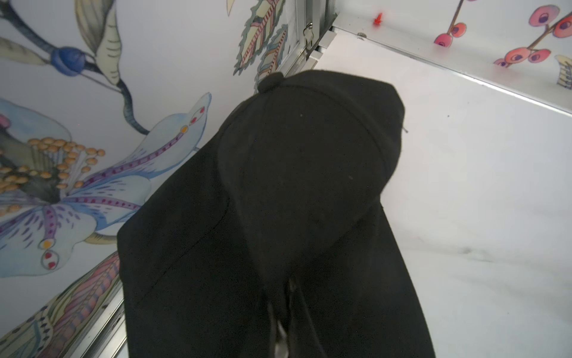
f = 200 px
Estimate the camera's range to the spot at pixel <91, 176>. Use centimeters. The spot at pixel <91, 176> lies at roughly 13.1 centimeters from the camera.
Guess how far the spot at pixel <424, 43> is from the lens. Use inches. The range from the camera to the spot at pixel <424, 43> is 7.7 inches.
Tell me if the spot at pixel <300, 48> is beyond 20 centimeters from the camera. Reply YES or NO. YES.
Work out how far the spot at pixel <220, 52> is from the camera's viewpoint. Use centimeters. Measured from the camera, the spot at pixel <220, 52> is 16.7 centimeters away.
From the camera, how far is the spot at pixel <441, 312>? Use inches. Seen from the camera, the spot at pixel <441, 312> lies at a depth of 4.6 inches.
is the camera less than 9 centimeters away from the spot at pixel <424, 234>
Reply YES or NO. NO.
